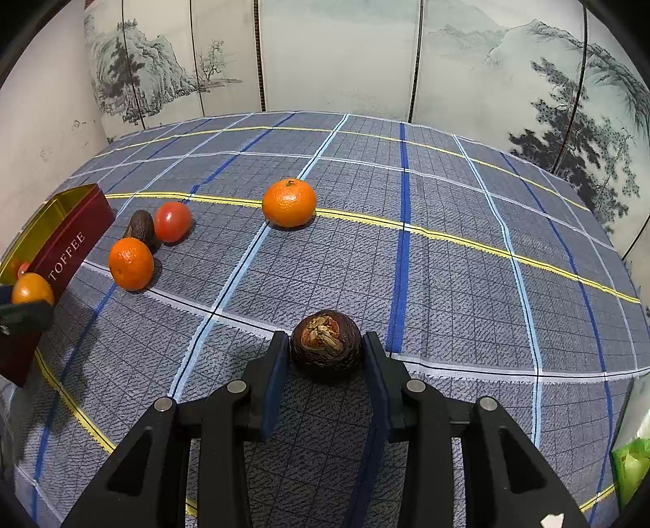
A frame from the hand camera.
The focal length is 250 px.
From the lens, the dark brown fruit near (326, 341) is about eleven centimetres away.
Measured across, the dark brown fruit near (326, 341) comes to three centimetres.
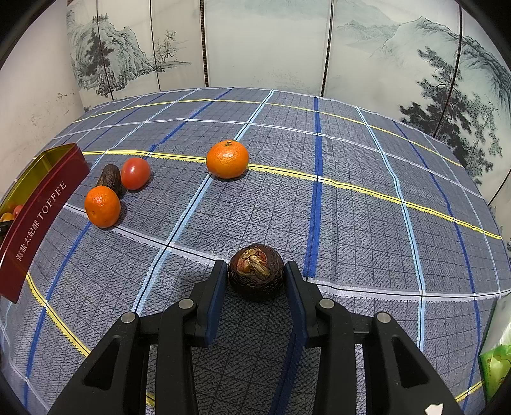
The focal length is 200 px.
From the lens, the red tomato near (135, 172) is about sixteen centimetres away.
Measured across, the mandarin near (227, 157) comes to four centimetres.
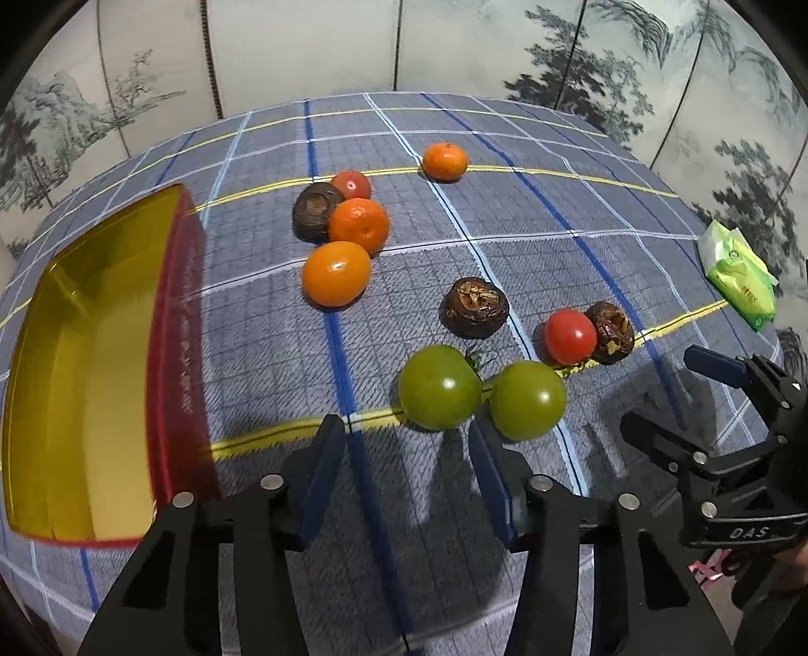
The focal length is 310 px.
From the lens, the green tomato near (439, 388) is about twelve centimetres away.
Measured across, the green tomato near (439, 388) comes to three centimetres.
